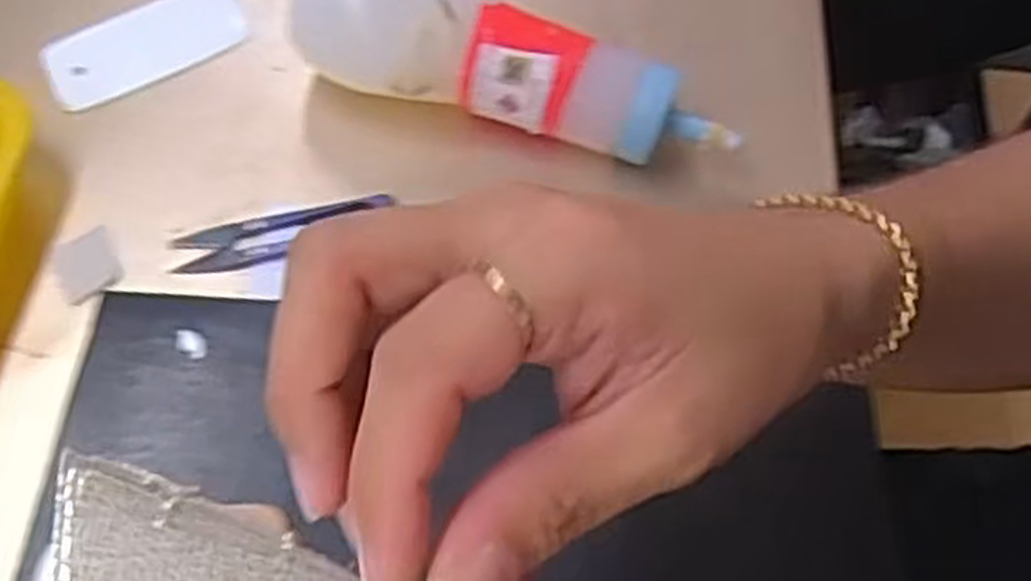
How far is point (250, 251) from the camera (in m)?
0.467
